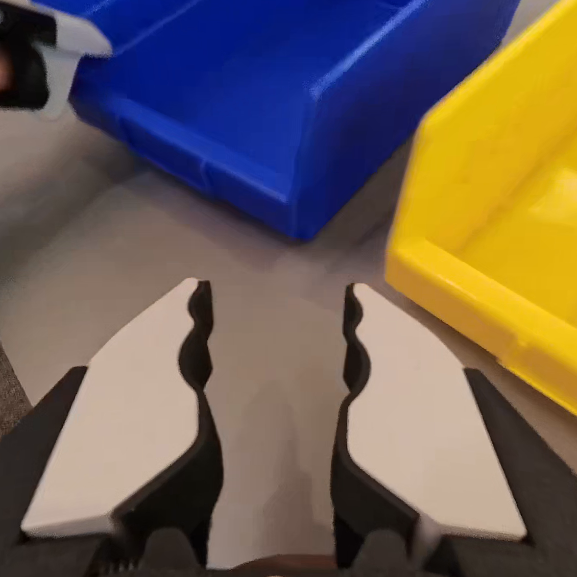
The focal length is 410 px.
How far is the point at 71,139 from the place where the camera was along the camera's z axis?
337mm

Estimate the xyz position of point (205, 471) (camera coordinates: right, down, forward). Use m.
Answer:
(-0.015, 0.032, 0.069)

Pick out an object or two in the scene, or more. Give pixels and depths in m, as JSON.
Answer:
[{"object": "yellow bin", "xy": [506, 307], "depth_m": 0.161}]

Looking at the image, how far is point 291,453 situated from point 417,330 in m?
0.11

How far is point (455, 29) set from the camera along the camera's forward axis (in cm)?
24.6

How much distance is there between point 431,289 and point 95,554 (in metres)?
0.16

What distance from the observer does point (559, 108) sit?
237mm

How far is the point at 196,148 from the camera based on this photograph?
9.17 inches

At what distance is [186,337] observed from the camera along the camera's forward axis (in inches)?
3.85

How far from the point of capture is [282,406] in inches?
7.77

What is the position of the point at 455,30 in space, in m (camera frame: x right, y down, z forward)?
(0.093, -0.143, 0.248)

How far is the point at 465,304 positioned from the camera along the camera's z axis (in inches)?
6.66

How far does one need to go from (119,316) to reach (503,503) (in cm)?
21.8

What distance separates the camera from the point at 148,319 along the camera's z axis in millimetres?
104
